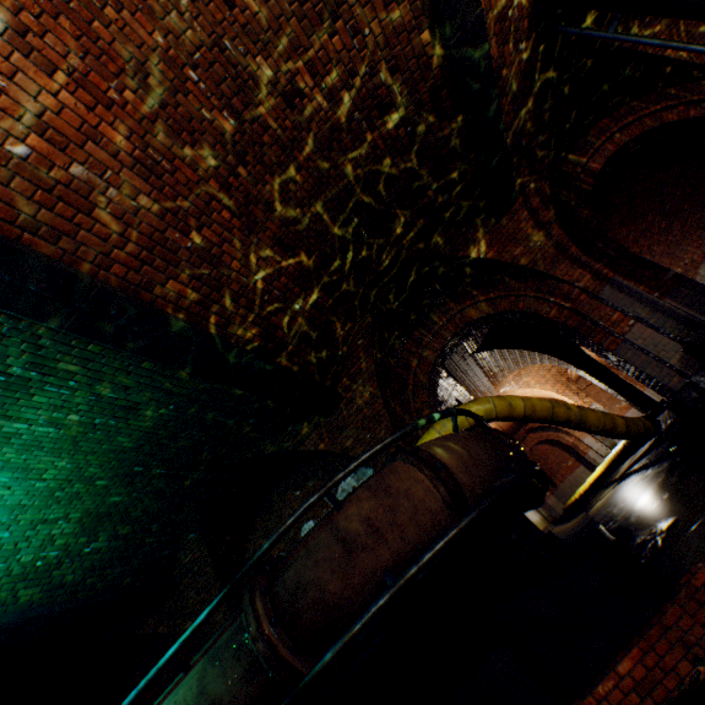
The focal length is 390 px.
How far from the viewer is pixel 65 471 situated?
5.41 metres

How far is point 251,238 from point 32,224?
2.12m

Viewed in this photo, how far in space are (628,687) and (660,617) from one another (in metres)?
0.73

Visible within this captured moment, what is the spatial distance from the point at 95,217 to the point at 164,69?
145 centimetres

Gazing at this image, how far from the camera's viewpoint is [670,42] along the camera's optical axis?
181 inches

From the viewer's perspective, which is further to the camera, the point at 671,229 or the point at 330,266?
the point at 671,229

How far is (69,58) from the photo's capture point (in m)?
3.05

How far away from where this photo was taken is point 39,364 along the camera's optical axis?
417cm

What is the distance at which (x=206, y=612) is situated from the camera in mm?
3924

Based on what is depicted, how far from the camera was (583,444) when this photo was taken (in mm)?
23341

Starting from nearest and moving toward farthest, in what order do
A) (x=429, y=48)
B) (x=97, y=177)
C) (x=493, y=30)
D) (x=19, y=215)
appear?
(x=19, y=215), (x=97, y=177), (x=429, y=48), (x=493, y=30)

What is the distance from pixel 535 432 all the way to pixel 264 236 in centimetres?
2449

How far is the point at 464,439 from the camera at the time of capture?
15.1 ft

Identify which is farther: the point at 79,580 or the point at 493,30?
the point at 79,580

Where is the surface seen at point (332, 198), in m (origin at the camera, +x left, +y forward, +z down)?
(0.25, 5.32, -2.12)

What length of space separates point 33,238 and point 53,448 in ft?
9.60

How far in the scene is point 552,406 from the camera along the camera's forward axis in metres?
6.20

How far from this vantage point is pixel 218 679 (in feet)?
12.2

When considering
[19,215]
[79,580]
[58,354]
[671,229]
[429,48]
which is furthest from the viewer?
[671,229]

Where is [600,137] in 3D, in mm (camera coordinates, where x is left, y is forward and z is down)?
(-5222, 7908, -4511)

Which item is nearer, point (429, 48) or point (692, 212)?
point (429, 48)

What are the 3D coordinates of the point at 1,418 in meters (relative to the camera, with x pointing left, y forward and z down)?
(3.79, 4.45, 0.71)

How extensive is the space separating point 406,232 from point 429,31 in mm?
2764
